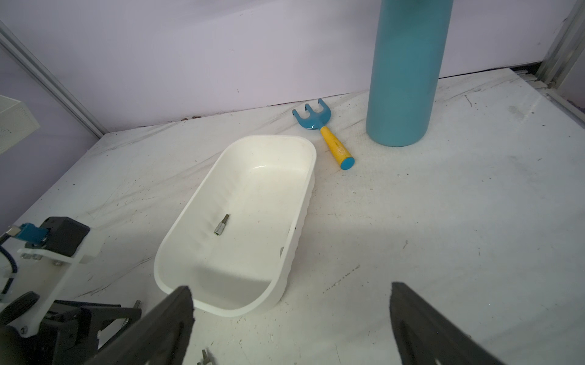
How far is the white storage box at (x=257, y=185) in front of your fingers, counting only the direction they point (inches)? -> Roughly 10.3 in.
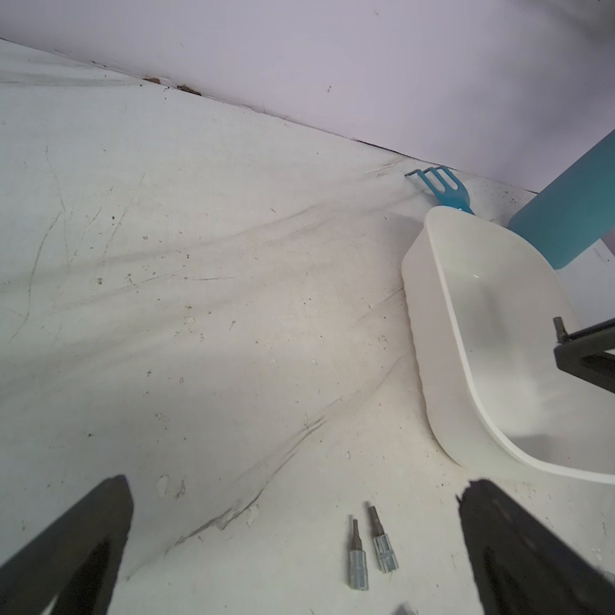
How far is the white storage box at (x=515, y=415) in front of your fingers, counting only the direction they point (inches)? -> Roughly 7.2 in.
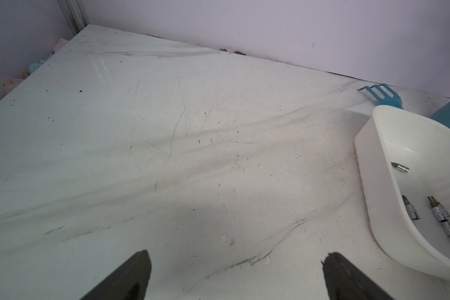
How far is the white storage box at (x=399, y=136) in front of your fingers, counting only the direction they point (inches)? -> Roughly 10.6 in.
